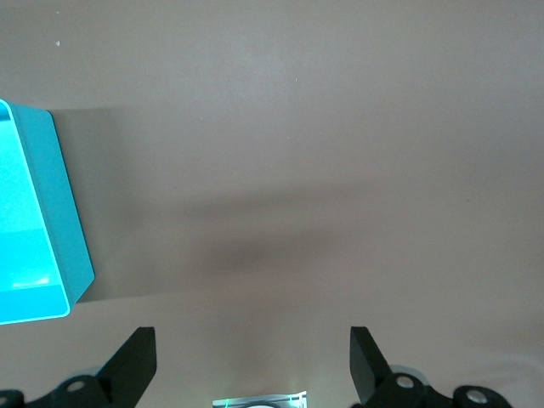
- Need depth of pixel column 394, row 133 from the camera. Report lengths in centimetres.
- 48.1 cm
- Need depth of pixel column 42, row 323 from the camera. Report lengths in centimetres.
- 54.8 cm
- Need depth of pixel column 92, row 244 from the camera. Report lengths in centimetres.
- 51.0 cm
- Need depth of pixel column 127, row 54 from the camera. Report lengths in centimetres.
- 43.7 cm
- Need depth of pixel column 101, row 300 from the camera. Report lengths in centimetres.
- 54.1 cm
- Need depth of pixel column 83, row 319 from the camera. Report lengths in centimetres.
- 54.9 cm
